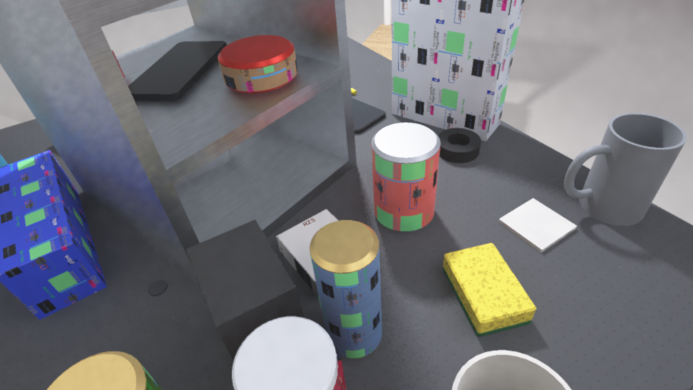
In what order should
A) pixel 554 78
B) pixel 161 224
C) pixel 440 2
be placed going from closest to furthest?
pixel 161 224 → pixel 440 2 → pixel 554 78

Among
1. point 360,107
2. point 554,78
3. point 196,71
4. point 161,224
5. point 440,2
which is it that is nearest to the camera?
point 161,224

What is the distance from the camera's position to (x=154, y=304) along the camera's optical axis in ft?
1.465

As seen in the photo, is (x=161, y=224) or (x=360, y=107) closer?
(x=161, y=224)

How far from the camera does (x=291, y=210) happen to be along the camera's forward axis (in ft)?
1.722

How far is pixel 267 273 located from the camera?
0.341 meters

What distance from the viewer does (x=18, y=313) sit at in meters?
0.451

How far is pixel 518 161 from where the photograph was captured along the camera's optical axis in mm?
582

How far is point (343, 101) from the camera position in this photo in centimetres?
52.4

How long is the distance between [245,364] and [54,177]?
1.295 ft

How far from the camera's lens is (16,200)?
47.7cm

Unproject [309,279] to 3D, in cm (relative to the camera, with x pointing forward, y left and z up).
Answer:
(43.3, 3.9, -8.8)

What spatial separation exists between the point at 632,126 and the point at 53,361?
65.4 centimetres

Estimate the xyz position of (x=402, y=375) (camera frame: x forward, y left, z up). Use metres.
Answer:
(0.370, -0.049, -0.160)

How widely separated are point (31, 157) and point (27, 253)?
0.194 m

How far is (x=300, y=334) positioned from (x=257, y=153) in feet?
1.239

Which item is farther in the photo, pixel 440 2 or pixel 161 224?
pixel 440 2

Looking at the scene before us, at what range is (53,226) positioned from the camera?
44.0cm

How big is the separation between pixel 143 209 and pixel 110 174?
5.3 cm

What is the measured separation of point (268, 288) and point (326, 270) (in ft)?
0.192

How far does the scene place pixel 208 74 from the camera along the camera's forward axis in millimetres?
503

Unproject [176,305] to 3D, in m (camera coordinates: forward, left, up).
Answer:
(0.444, 0.181, -0.118)
